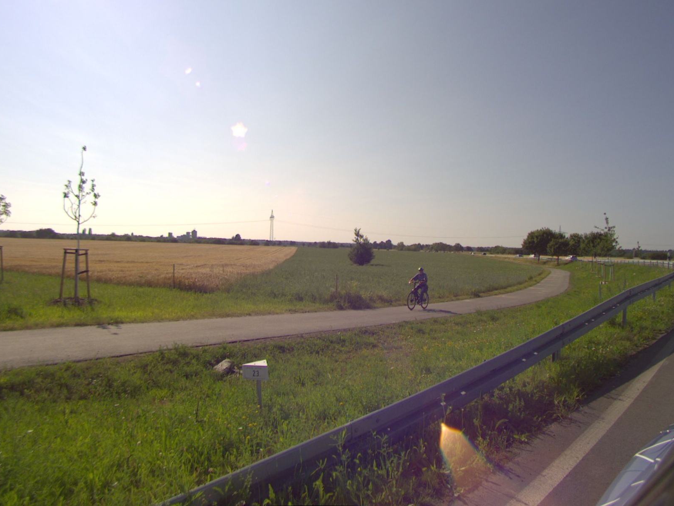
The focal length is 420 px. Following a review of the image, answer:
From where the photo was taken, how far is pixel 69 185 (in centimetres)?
1346

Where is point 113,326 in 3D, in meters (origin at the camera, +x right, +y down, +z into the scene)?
(-5.15, 1.63, 9.36)

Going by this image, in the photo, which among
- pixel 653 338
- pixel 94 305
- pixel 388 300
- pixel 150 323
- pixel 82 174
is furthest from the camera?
pixel 388 300

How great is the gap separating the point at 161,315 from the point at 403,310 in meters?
9.03

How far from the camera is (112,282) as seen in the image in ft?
67.4

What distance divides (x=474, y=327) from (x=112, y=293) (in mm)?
12967

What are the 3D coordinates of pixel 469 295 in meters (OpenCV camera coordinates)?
(8.01, 2.48, 25.89)

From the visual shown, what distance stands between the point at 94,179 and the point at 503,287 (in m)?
31.0

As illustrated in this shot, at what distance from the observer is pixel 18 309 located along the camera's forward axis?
10073 mm

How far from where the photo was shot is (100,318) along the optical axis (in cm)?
1008

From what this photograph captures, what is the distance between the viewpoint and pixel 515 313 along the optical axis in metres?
17.2

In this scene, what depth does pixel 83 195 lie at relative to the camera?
45.5ft

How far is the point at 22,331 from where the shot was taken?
8.42 metres

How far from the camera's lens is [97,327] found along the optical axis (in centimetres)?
918

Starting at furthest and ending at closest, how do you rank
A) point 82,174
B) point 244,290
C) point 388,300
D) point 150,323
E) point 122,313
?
point 388,300 > point 244,290 > point 82,174 > point 122,313 > point 150,323

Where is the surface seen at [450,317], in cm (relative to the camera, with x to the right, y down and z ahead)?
(383, 210, 1435)

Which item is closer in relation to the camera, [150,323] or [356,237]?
[150,323]

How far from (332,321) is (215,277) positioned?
36.0 feet

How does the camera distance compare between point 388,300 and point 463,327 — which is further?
point 388,300

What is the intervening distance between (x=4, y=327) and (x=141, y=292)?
331 inches

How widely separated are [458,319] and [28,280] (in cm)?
2043

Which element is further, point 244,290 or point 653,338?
point 244,290

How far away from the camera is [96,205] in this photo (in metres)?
13.8
